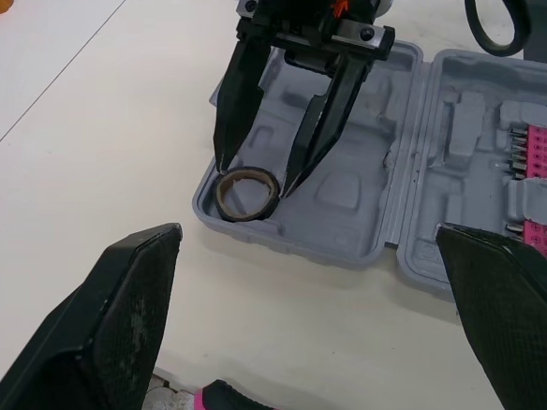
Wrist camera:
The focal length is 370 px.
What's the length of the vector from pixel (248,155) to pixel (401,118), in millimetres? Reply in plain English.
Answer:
The segment joining pixel (248,155) and pixel (401,118) has a length of 111 millimetres.
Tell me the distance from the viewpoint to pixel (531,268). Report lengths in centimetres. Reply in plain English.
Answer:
The z-distance from the camera to pixel (531,268) is 6.8 centimetres.
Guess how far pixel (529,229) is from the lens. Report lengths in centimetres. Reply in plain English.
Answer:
The depth of pixel (529,229) is 21.4 centimetres.
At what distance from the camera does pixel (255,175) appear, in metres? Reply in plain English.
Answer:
The range from the camera to pixel (255,175) is 0.246 metres.
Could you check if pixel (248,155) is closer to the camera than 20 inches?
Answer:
Yes.
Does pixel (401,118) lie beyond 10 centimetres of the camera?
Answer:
Yes.
